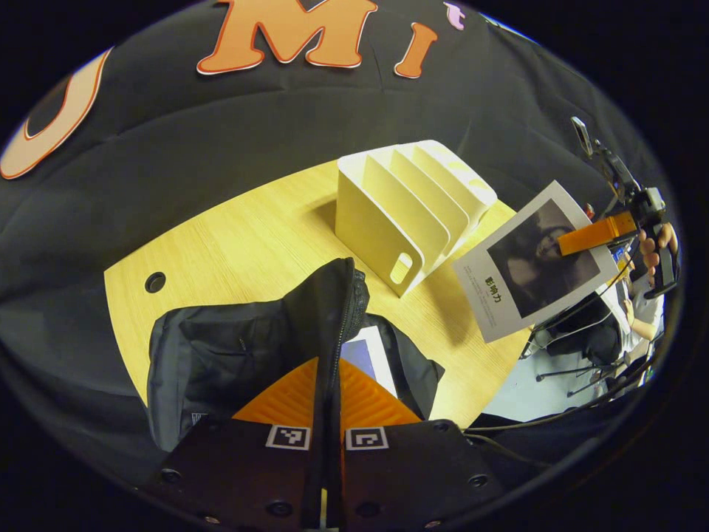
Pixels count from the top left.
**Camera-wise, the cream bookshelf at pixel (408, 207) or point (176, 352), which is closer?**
Point (176, 352) is closer to the camera.

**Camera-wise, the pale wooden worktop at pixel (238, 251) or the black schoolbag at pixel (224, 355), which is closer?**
The black schoolbag is closer to the camera.

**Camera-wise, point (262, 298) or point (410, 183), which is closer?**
Point (262, 298) is closer to the camera.

